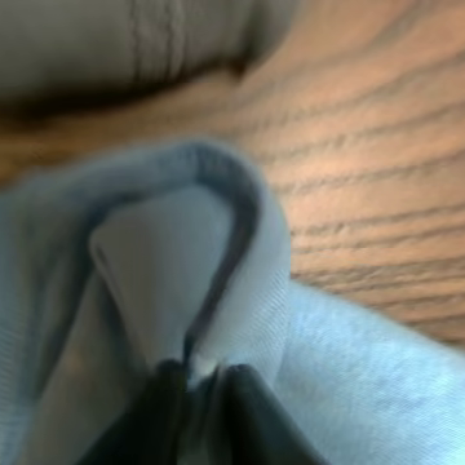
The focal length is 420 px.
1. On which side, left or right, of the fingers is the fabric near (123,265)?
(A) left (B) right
(A) left
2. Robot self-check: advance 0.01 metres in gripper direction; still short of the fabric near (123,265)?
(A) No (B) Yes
(B) Yes
